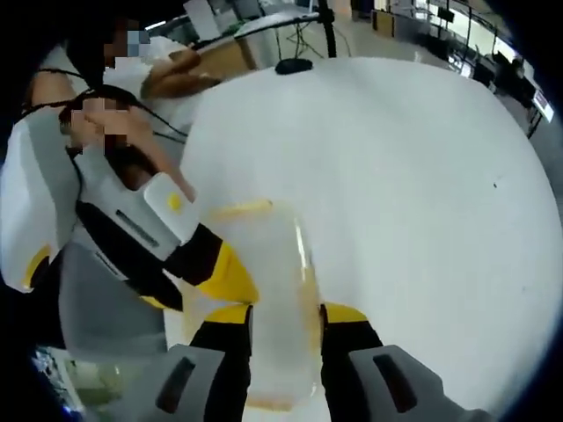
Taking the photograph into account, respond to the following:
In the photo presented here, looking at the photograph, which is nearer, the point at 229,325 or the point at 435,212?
the point at 229,325

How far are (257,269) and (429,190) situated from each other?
0.822ft

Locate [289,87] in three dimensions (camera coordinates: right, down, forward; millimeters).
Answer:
(13, -289, 344)

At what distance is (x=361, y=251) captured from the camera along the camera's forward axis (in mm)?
192

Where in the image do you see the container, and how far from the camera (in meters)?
(280, 298), 0.193 meters

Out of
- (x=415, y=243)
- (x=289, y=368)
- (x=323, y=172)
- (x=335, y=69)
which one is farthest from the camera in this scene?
(x=335, y=69)

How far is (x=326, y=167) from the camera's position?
242 mm

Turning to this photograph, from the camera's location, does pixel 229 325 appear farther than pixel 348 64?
No

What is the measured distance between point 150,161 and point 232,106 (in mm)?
362

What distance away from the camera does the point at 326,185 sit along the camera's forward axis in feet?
0.76

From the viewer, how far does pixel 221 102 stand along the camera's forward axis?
0.38 m

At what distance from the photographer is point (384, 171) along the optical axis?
221 mm

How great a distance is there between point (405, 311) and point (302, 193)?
0.19 meters

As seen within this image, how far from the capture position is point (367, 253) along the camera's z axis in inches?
7.47

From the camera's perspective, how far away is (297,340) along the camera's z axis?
0.559ft

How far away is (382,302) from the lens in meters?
0.17

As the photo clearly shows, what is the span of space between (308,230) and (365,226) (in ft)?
0.22

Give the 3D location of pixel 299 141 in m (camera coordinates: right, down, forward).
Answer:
(0.024, -0.117, 0.270)
